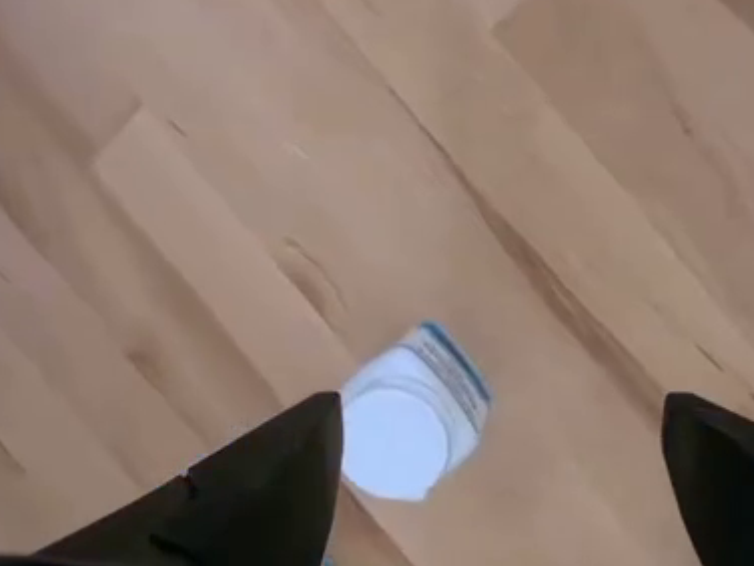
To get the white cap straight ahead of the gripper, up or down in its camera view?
In the wrist camera frame, the gripper points at the white cap by going down.
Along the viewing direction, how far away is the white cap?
The camera sees the white cap at a depth of 0.214 m.
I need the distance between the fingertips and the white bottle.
Measured from the fingertips, the white bottle is 0.106 m away.
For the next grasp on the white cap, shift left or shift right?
To bring the tool in line with the white cap, nudge it left.
